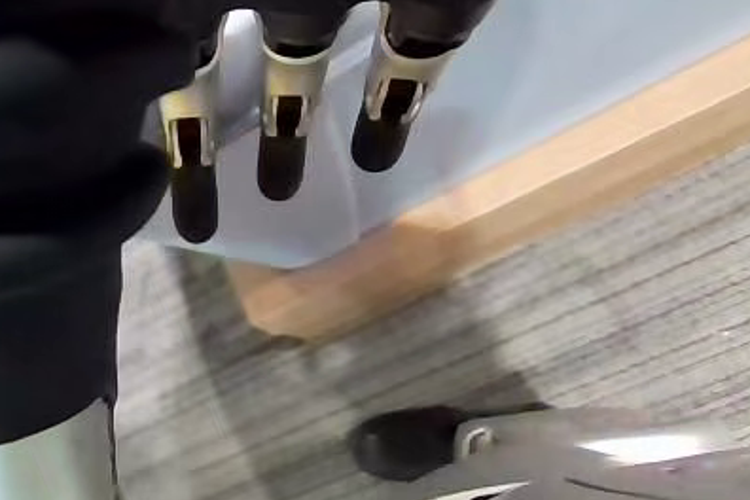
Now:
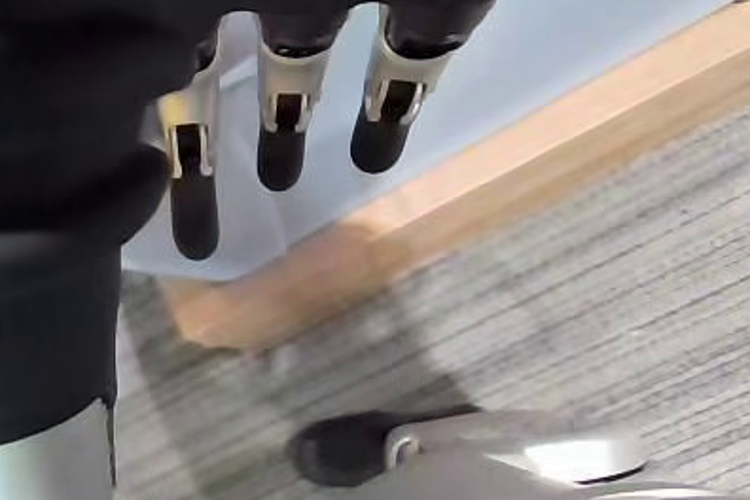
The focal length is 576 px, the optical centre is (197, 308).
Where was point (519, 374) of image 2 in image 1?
[598, 373]
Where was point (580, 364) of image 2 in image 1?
[664, 365]
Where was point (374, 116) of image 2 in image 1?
on the gripper
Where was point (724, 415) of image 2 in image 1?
out of view
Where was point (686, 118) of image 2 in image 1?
out of view
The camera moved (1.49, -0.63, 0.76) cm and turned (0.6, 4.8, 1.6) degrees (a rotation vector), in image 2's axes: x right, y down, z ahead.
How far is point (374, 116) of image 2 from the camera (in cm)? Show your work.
Same point in image 1: it moves with the camera, so can't triangulate
Depth by eye: about 14.6 cm
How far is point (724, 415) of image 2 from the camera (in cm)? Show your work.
Same point in image 1: out of view, so can't triangulate
Depth by eye: about 48.8 cm
